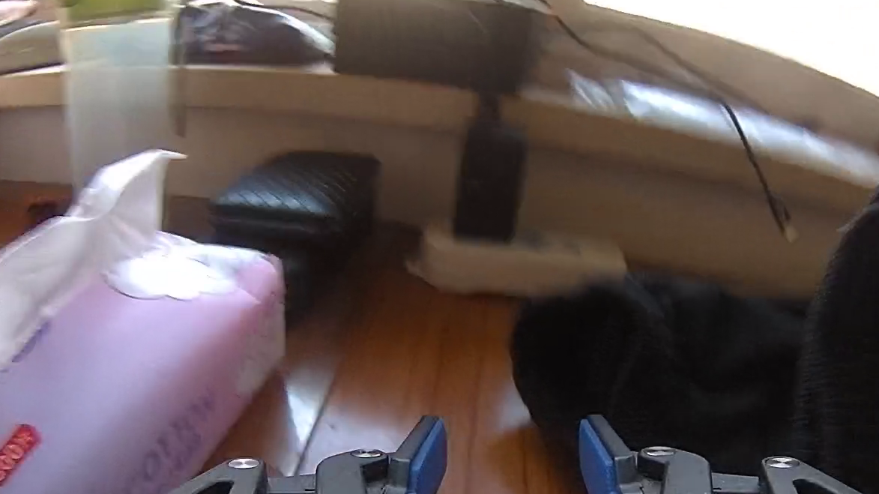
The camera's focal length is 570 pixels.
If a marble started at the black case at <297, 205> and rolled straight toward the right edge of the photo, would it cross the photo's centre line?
yes
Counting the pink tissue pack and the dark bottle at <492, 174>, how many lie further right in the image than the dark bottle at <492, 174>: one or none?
none
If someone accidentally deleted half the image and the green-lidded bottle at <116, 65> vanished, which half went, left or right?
left
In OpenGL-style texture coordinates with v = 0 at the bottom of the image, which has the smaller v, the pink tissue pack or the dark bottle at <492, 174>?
the pink tissue pack
